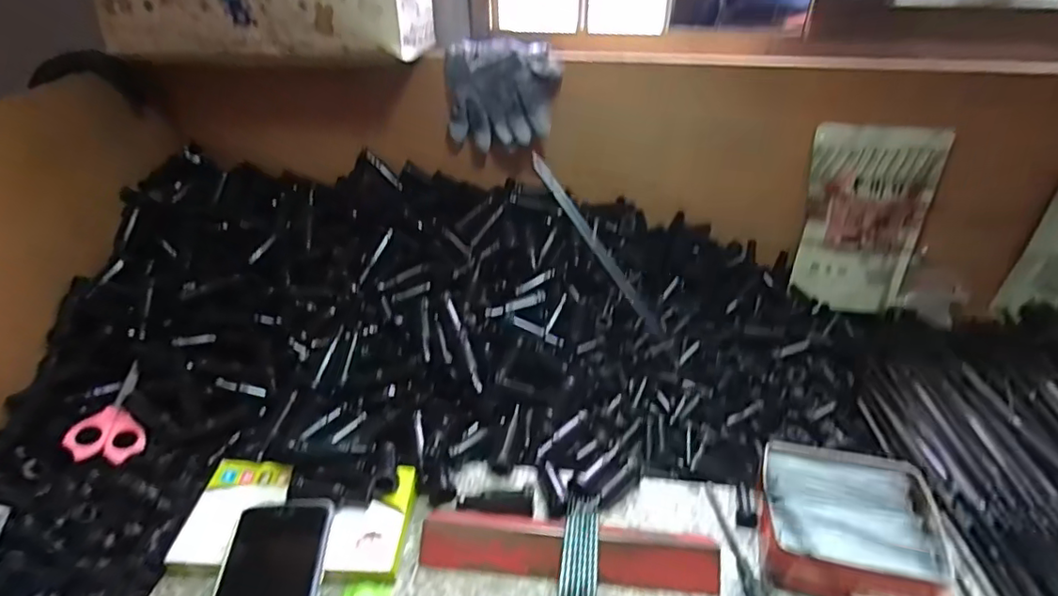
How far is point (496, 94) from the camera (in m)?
0.60
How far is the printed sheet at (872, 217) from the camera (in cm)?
65.7
